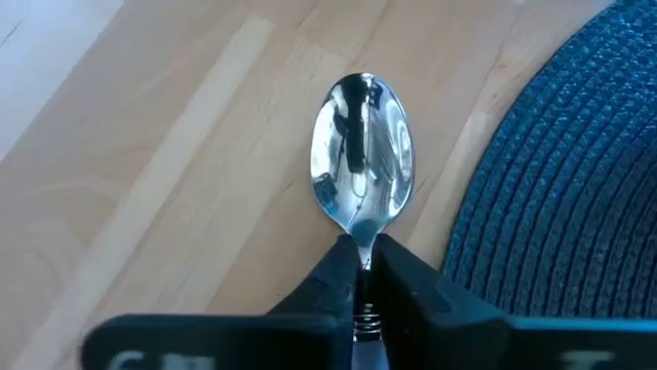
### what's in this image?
A wrist or gripper camera view of dark gripper fingers at a shiny metal spoon on a light wood surface, with a dark blue woven-looking mat to the right.

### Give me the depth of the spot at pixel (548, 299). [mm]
Approx. 98 millimeters

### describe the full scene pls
The camera looks down at a light wood-plank surface with a shiny spoon near the middle, its bowl pointing toward the top of the frame. Black gripper fingers come in from the bottom on either side of the spoon's handle. Part of a dark blue ribbed mat fills the right side.

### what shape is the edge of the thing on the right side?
Curved, like part of a circle or oval

